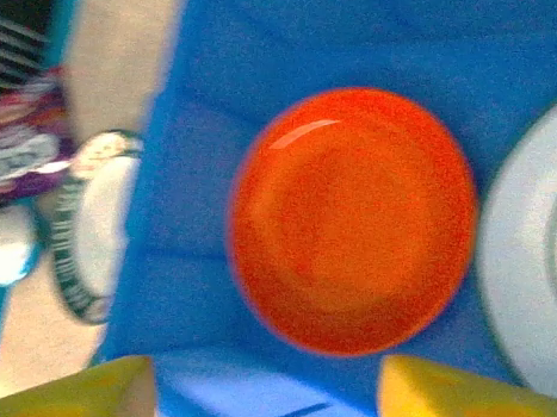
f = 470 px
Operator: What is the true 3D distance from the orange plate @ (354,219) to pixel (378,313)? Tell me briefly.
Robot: Just about 5.5 cm.
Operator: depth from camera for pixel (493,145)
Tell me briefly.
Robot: 23.9 cm, roughly.
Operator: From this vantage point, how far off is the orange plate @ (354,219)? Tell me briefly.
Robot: 27.2 cm, roughly.
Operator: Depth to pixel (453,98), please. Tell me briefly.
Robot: I'd estimate 25.4 cm.
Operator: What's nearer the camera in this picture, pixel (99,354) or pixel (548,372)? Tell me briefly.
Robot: Pixel (548,372) is closer.
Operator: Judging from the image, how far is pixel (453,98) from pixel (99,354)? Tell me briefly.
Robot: Approximately 24.2 cm.
